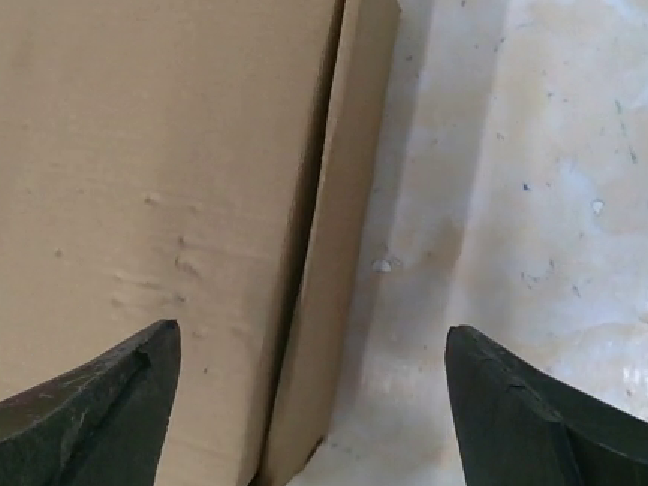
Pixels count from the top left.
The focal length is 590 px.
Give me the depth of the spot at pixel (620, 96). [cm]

21.3 centimetres.

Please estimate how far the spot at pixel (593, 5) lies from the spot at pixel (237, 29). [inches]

5.1 inches.

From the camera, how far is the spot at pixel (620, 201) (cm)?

21.3 centimetres.

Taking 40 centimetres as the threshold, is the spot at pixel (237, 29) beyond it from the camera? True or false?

False.

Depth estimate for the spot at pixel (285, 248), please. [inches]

7.3 inches.

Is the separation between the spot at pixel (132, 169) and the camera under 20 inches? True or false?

True.

